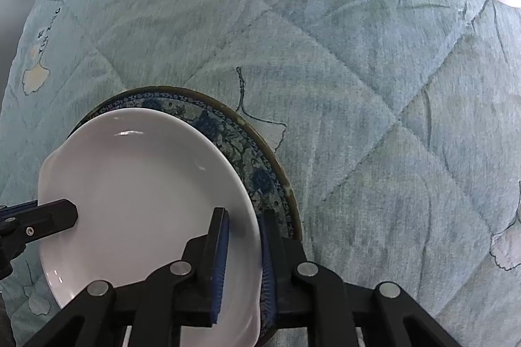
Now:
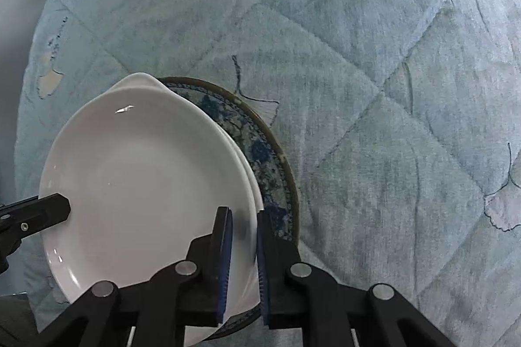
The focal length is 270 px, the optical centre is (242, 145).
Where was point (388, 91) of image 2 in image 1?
[405, 121]
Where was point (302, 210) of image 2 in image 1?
[304, 247]
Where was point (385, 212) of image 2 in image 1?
[392, 252]
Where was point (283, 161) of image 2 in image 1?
[289, 194]
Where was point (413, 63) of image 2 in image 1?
[433, 92]
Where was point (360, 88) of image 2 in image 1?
[377, 115]
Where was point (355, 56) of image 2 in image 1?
[373, 79]
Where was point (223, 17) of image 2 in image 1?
[228, 22]
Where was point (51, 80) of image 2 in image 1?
[37, 76]
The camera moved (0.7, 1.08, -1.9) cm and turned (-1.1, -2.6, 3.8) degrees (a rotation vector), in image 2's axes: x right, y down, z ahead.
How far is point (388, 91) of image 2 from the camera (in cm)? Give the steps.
Match in image 1: (405, 121)
Lens distortion: too large to triangulate
Estimated depth ≈ 14.4 cm
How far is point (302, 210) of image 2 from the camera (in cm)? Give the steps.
Match in image 1: (304, 247)
Lens distortion: too large to triangulate
Estimated depth ≈ 15.1 cm
